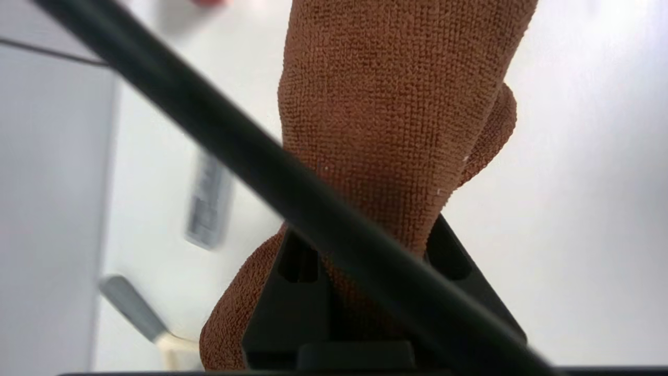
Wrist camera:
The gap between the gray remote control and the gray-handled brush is 100 millimetres.
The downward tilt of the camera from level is 70°.
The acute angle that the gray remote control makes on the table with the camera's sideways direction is 75°.
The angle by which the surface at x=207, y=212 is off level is 5°.
